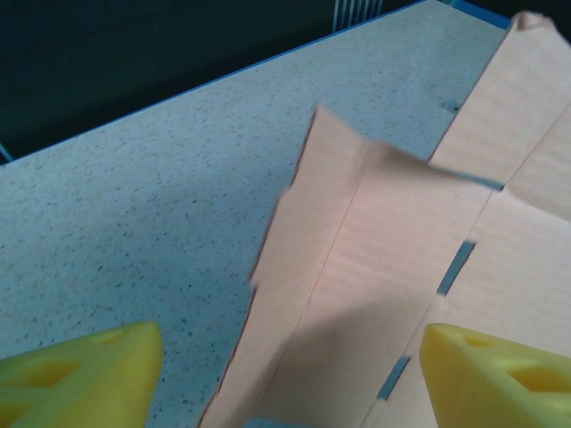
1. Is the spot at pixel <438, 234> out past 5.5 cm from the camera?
yes
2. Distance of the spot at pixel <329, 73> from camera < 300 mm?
no
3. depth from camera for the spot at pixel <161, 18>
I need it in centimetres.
Estimated at 39.7 cm.
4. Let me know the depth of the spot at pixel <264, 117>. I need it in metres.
0.426 m or so.
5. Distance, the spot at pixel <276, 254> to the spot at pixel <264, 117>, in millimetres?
I get 371 mm.
